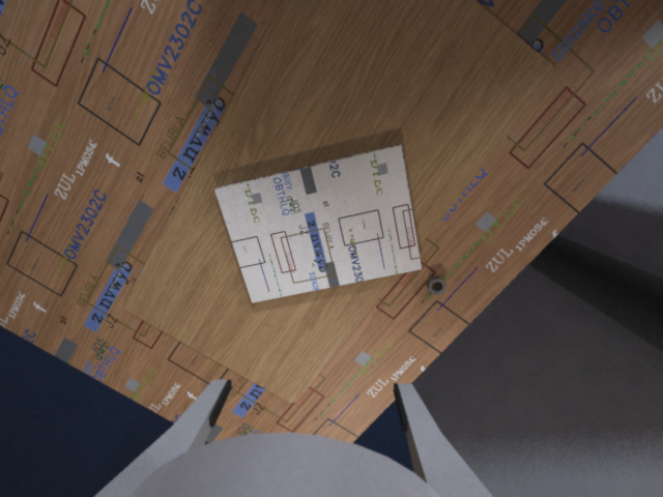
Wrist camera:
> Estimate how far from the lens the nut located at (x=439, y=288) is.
0.397 m
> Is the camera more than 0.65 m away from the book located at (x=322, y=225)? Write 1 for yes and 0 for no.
0
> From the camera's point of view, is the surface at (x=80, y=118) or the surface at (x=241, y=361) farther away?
the surface at (x=241, y=361)
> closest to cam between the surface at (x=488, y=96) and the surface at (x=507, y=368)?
the surface at (x=488, y=96)
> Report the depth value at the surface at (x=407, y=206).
0.364 m
